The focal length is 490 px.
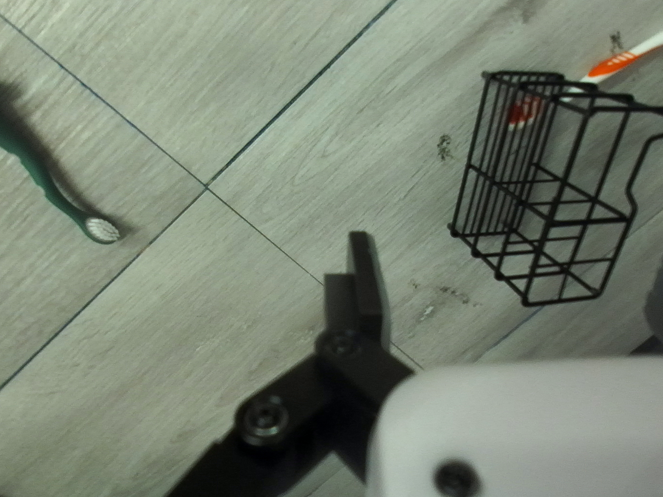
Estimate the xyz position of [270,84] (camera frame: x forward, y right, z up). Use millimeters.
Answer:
(291, -36, 97)

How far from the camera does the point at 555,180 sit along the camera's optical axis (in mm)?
385

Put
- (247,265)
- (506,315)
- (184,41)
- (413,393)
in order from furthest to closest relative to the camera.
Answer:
1. (506,315)
2. (247,265)
3. (184,41)
4. (413,393)

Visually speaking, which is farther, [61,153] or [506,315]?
[506,315]

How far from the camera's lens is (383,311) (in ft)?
0.37

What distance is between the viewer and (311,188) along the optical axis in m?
0.33

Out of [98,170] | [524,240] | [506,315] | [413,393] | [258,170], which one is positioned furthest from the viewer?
[506,315]

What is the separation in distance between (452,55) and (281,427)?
28.5cm

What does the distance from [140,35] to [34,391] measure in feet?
0.84

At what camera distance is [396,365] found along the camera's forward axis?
0.332 feet

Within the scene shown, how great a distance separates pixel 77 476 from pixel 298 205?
0.953 ft

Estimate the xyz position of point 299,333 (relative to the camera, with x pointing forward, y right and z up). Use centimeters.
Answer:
(39.5, -2.6, -6.8)

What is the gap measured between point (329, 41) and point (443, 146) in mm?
110

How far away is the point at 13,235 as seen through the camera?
11.44 inches

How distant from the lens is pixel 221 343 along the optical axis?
1.236 feet

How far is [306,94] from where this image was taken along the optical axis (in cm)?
30.1

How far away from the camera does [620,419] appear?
7.5cm

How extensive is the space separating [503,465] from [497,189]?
336 millimetres

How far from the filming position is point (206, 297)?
13.89 inches

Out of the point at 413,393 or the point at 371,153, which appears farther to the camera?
the point at 371,153

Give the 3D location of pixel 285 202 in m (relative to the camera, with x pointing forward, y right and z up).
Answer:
(0.333, -0.031, 0.031)

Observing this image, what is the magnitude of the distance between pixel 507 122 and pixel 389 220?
0.10m

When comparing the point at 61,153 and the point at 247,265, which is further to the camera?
the point at 247,265
